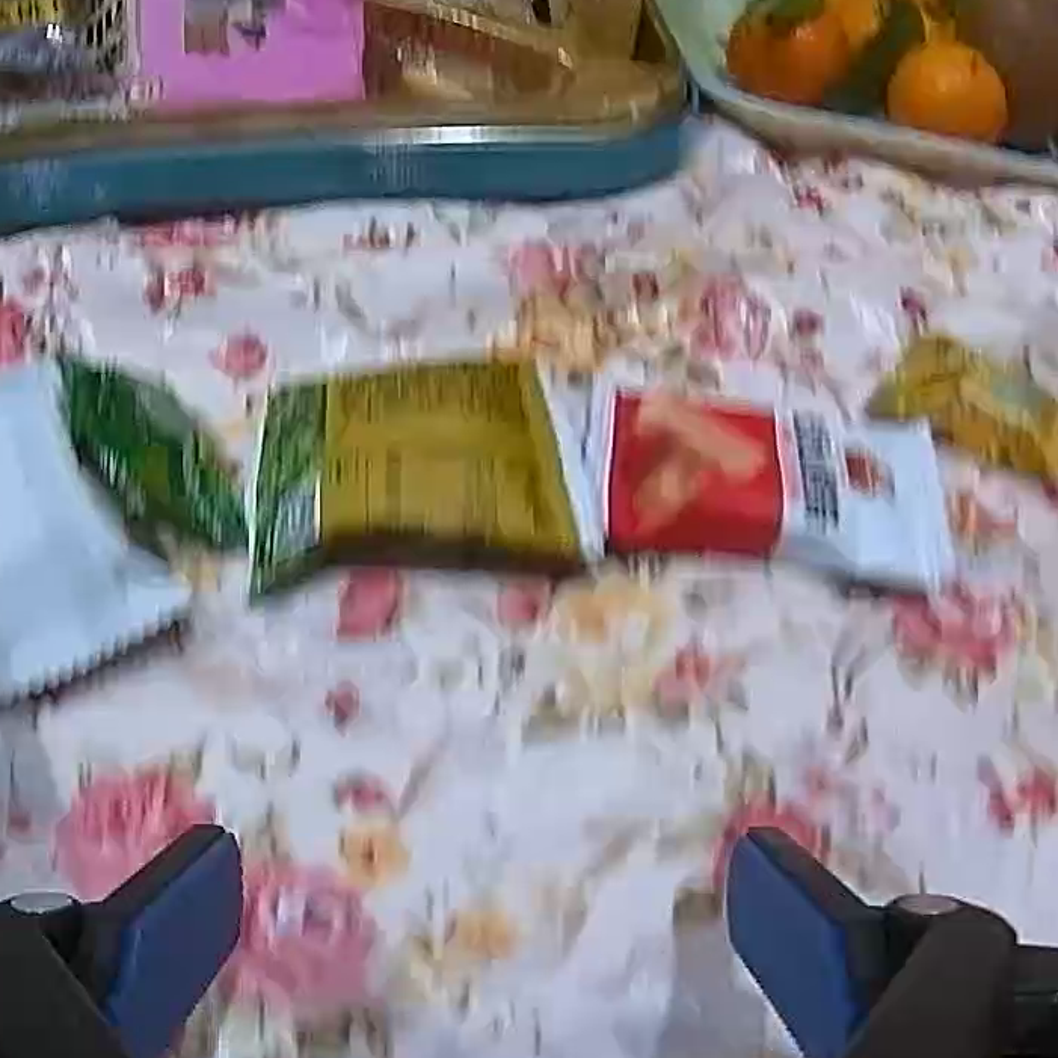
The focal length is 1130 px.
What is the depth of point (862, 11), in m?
0.33
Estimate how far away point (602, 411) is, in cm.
25.2
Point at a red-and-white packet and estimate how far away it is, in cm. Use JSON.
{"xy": [688, 477], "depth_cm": 22.7}
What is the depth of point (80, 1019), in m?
0.08
